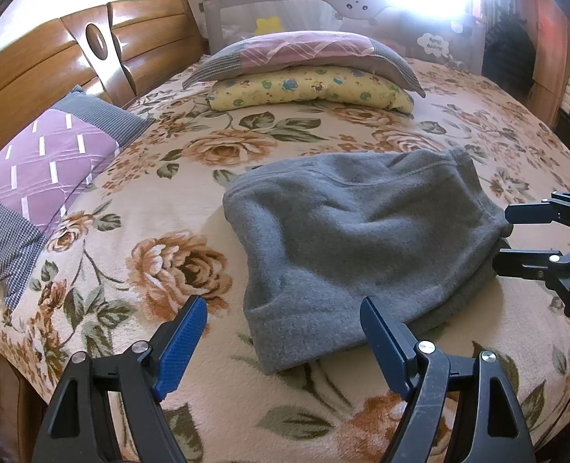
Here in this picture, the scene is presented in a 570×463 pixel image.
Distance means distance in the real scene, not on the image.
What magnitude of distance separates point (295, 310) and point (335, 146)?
32.3 cm

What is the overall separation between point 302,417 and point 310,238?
15.2 centimetres

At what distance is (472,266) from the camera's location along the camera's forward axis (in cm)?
16.8

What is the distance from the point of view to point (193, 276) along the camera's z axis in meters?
0.244

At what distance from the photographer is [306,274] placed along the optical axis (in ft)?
0.624

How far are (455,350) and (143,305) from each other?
1.050 ft

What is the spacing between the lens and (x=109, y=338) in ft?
0.617

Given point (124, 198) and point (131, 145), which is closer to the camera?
point (124, 198)

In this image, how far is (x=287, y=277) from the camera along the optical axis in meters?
0.186

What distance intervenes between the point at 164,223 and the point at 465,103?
943 millimetres

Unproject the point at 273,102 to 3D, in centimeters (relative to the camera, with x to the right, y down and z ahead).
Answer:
(-2.7, -31.3, 51.8)

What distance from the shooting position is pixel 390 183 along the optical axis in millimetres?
241

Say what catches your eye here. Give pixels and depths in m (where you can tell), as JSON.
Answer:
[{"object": "floral blanket", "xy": [209, 398], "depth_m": 0.154}, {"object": "grey bed rail", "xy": [325, 11]}, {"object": "pink pillow", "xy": [302, 55], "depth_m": 0.429}, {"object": "yellow cushion", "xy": [309, 90], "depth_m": 0.466}, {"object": "wooden headboard", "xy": [54, 61]}]

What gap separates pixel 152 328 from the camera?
200mm

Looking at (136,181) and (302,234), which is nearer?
(302,234)

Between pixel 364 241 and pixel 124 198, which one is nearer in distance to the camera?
pixel 364 241

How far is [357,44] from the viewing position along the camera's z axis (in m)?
0.410

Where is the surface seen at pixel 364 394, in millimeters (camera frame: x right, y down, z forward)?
(64, 130, 150)
